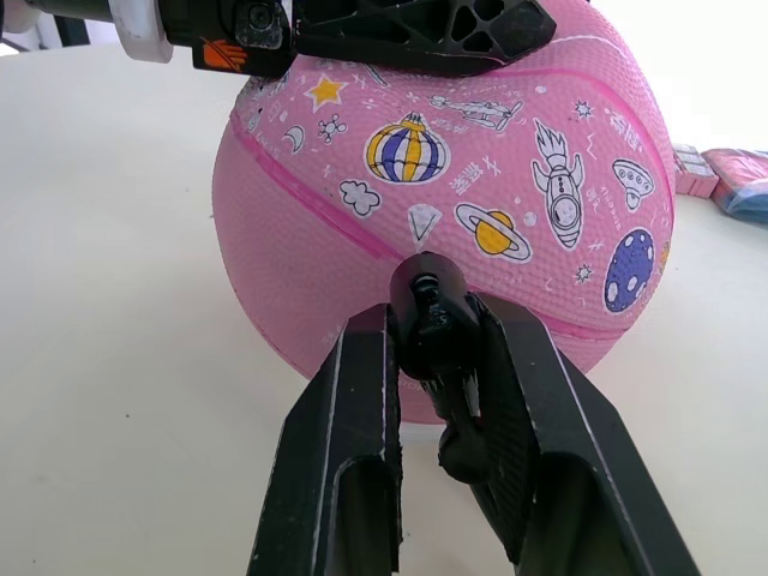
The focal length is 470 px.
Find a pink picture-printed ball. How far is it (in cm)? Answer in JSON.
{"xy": [529, 171], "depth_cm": 11.8}
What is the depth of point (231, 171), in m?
0.145
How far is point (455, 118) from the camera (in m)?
0.120
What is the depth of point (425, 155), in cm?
11.5
